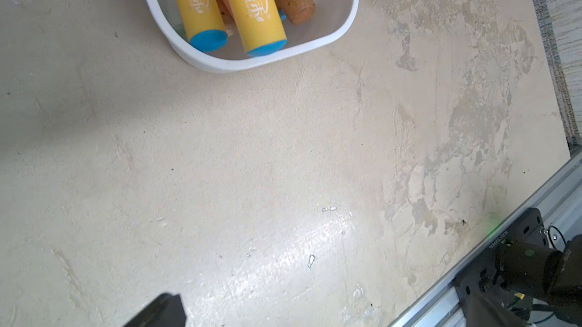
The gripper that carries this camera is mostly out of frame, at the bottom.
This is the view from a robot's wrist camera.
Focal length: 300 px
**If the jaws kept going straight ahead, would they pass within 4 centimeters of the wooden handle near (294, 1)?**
nope

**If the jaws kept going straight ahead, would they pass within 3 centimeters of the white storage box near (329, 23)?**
nope

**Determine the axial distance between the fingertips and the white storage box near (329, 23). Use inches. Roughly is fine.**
around 8 inches

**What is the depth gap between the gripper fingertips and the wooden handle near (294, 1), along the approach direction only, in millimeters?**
around 160 millimeters

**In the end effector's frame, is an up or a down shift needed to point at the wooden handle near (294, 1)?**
up

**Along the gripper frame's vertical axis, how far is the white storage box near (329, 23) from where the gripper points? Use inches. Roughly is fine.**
2 inches up

